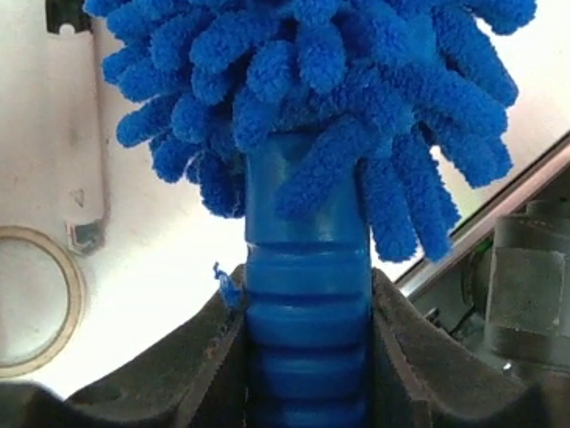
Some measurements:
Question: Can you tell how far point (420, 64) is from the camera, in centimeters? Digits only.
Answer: 10.0

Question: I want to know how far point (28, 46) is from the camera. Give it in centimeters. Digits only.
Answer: 40.1

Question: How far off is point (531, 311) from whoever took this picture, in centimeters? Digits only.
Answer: 25.9

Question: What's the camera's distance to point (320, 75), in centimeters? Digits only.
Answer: 9.5

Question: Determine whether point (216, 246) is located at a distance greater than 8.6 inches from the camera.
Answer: yes

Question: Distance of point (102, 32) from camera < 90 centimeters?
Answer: yes

